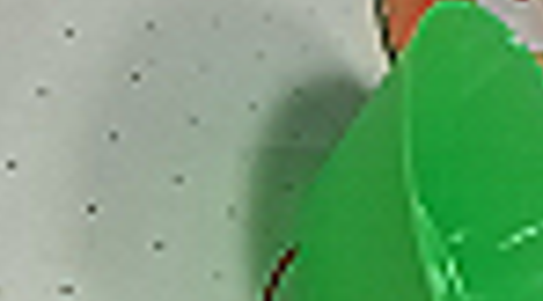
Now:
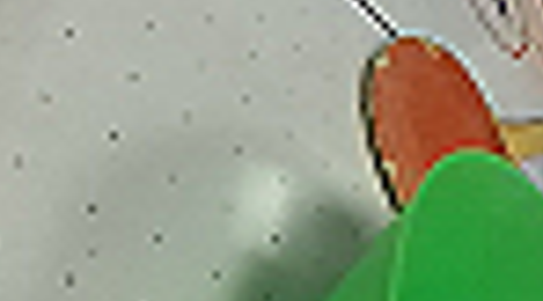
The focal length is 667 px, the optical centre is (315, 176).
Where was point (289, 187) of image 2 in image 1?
[310, 56]
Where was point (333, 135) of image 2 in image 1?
[351, 25]
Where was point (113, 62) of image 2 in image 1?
out of view
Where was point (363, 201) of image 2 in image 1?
[377, 85]
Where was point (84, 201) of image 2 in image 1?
[143, 22]
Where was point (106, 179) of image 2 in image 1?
[160, 9]
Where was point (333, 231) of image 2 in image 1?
[351, 101]
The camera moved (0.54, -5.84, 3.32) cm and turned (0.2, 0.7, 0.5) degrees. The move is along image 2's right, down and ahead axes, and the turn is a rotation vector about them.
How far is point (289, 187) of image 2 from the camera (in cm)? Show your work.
Same point in image 1: (310, 56)
Lens distortion: small
Corrected for the turn = (310, 56) rotated by (-0.2, -0.7, -0.5) degrees = (301, 58)
Disparity in y = 58 - 187 = -129 px
Pixels from centre = 58 - 176 = -118 px
Depth = (focal length * move down - pixels from centre * move ahead) / disparity = (667 * (-5.84) - (-118) * 3.32) / (-129) = (-3895.28 - (-391.76)) / (-129) = -3503.52 / (-129) = 27.2 cm
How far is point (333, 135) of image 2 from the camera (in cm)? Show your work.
Same point in image 1: (351, 25)
Lens distortion: small
Corrected for the turn = (351, 25) rotated by (-0.2, -0.7, -0.5) degrees = (342, 27)
Disparity in y = 27 - 135 = -108 px
Pixels from centre = 27 - 176 = -149 px
Depth = (focal length * move down - pixels from centre * move ahead) / disparity = (667 * (-5.84) - (-149) * 3.32) / (-108) = (-3895.28 - (-494.68)) / (-108) = -3400.6 / (-108) = 31.5 cm
